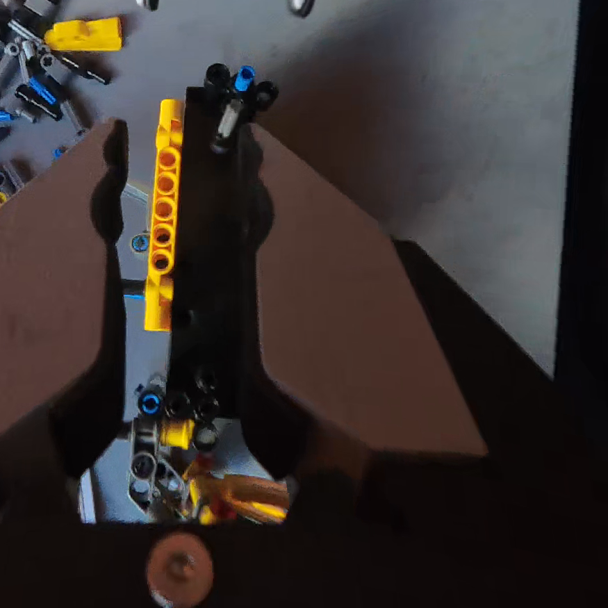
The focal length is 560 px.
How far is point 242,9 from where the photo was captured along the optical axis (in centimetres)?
23.0

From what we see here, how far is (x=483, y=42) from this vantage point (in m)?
0.23

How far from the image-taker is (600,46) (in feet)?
1.02

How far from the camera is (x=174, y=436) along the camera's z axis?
0.16 m

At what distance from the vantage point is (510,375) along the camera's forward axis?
0.271 feet

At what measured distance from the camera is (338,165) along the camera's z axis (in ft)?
0.77

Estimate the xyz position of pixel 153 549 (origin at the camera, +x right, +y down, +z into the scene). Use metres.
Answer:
(-0.015, 0.022, 0.056)

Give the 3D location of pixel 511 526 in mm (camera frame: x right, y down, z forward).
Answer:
(19, 21, 69)

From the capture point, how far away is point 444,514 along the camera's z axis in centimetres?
6.8

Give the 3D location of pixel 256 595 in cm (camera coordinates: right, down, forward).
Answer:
(-0.5, 2.4, 5.5)

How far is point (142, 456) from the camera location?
165 millimetres

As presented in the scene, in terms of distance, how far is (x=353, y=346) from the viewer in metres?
0.08
